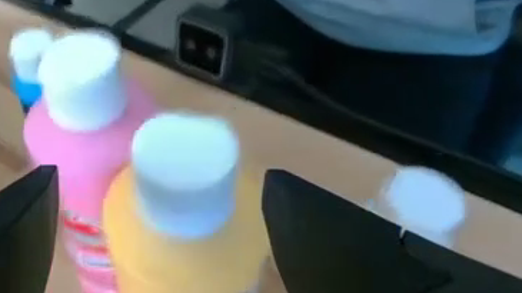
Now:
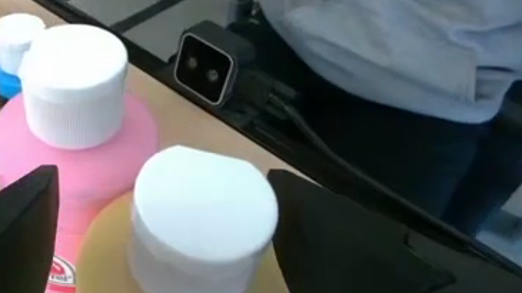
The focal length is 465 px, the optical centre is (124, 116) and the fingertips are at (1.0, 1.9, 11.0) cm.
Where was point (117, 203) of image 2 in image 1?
[128, 168]
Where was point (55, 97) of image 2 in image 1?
[69, 94]
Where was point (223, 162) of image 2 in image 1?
[199, 120]
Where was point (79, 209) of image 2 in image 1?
[102, 178]
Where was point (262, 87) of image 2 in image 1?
[257, 55]
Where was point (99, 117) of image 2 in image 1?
[106, 102]
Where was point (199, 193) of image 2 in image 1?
[186, 141]
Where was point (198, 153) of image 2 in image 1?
[180, 117]
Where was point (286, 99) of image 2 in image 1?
[280, 61]
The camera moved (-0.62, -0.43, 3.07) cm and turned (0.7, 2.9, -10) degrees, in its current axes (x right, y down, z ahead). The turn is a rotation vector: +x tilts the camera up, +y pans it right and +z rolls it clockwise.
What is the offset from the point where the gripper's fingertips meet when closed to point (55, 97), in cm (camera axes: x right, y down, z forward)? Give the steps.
Same point in image 1: (69, 94)
Lens distortion: small
Corrected for the turn = (69, 94) rotated by (-0.7, -2.9, 10) degrees = (49, 88)
Parallax in y = 88 − 97 = -9 px, too small to triangulate
Depth by eye ≈ 11.3 cm
Right of the camera = (x − centre x) × depth / focal length = (55 − 124) × 11.3 / 465 = -1.7 cm
Down from the camera = (y − centre y) × depth / focal length = (97 − 116) × 11.3 / 465 = -0.5 cm
Offset = (right, down, depth) − fingertips = (-1.7, -0.5, 11.3) − (1.0, 1.9, 11.0) = (-2.7, -2.4, 0.3) cm
Between the fingers? no
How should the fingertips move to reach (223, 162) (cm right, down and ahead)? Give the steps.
Same point in image 1: (199, 120)
Lens distortion: small
Corrected for the turn = (199, 120) rotated by (-0.7, -2.9, 10) degrees = (173, 136)
Parallax in x = 173 − 223 = -50 px
Pixels from centre = 173 − 124 = 49 px
Depth = (focal length × move right − pixels from centre × move ahead) / parallax = (465 × (-0.62) − 49 × 3.07) / (-50) = (-288.3 − 150.43) / (-50) = -438.73 / (-50) = 8.8 cm
Right of the camera = (x − centre x) × depth / focal length = (223 − 124) × 8.8 / 465 = 1.9 cm
Down from the camera = (y − centre y) × depth / focal length = (162 − 116) × 8.8 / 465 = 0.9 cm
Offset = (right, down, depth) − fingertips = (1.9, 0.9, 8.8) − (1.0, 1.9, 11.0) = (0.9, -1.0, -2.2) cm
Between the fingers? maybe
